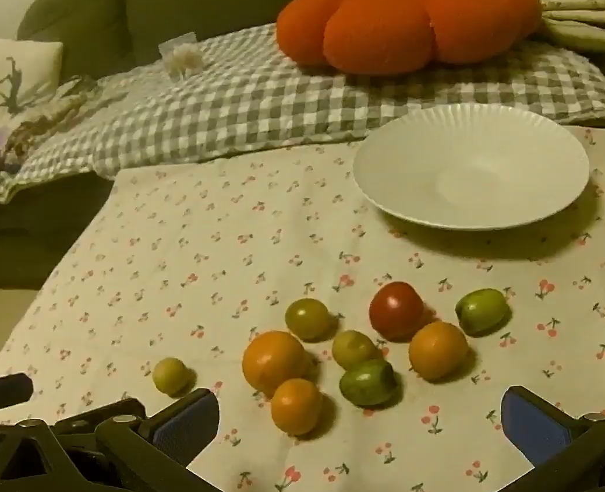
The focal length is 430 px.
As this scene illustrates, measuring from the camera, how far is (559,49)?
508 mm

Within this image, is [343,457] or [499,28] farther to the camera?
[499,28]

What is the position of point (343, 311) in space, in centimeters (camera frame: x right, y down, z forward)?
(3.0, 4.9, 32.0)

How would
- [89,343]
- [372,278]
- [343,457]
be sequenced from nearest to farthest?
1. [343,457]
2. [372,278]
3. [89,343]

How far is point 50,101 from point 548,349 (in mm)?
1230

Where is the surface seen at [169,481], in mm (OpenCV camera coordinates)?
(-24, 40, 65)

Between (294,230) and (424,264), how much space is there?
12.8 cm

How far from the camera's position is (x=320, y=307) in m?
0.301

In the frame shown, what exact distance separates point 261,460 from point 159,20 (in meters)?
1.152

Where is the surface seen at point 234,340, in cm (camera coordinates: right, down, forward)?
(-5.3, 7.1, 32.8)

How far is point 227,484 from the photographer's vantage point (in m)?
0.238

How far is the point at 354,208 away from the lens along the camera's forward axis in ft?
1.329

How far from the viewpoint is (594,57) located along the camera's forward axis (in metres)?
0.538

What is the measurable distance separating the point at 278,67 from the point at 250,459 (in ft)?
1.712

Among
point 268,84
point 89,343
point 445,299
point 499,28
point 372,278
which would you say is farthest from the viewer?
point 268,84

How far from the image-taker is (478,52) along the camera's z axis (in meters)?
0.436

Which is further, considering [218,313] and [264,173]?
[264,173]

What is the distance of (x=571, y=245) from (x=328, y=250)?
8.04 inches

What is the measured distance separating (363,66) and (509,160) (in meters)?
0.197

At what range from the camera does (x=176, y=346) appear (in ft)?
1.122

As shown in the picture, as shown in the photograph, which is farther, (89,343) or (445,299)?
(89,343)

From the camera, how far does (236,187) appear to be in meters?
0.505

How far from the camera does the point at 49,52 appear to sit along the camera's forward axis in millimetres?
1079
